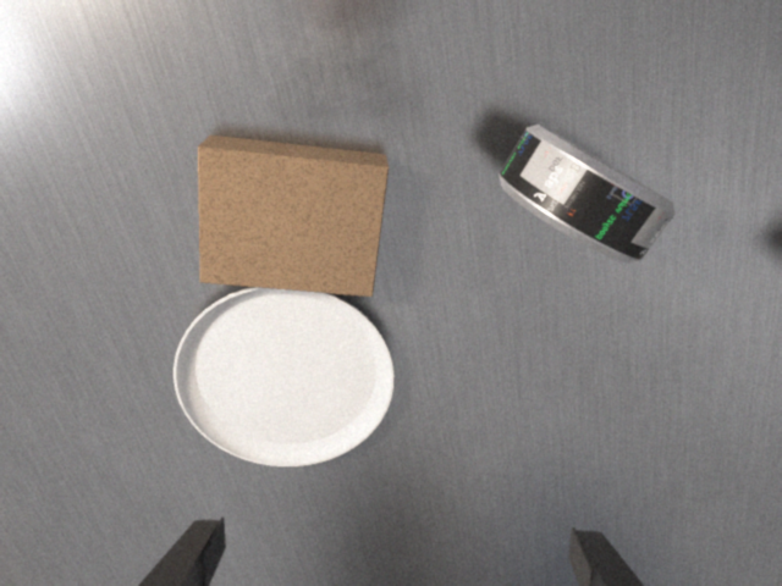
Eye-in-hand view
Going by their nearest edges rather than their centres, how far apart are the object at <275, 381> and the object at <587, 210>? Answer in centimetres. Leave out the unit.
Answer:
11.4
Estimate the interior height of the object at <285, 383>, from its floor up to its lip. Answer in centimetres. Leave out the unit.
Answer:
1.0
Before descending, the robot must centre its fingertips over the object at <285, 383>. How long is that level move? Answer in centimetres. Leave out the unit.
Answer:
12.2
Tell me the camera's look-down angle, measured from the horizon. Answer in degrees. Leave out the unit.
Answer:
63
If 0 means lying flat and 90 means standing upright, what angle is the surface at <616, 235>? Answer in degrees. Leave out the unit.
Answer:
6
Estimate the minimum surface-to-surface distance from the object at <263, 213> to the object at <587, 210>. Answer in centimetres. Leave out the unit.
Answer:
5.7
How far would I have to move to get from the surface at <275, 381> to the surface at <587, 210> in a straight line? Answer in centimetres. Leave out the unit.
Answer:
22.7
